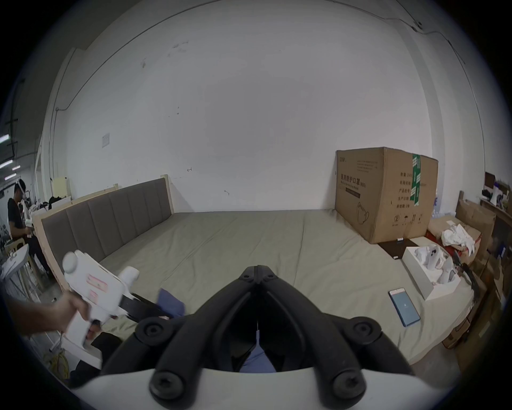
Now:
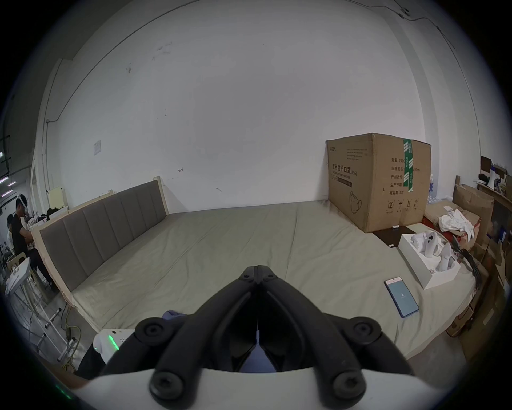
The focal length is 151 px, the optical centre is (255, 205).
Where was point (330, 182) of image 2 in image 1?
[338, 192]
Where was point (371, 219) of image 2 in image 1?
[378, 231]
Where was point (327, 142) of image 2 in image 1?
[337, 152]
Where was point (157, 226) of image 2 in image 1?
[162, 224]
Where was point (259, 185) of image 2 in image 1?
[267, 191]
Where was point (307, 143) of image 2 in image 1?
[317, 151]
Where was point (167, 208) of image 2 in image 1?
[173, 207]
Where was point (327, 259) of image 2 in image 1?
[334, 268]
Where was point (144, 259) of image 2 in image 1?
[148, 257]
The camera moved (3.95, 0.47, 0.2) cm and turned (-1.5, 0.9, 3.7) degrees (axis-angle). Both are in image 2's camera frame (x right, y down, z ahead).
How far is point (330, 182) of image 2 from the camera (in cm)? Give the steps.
In image 1: (338, 192)
Lens distortion: too large to triangulate
Depth ≈ 112.4 cm
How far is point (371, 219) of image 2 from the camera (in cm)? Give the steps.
In image 1: (378, 231)
Lens distortion: too large to triangulate
Depth ≈ 62.2 cm
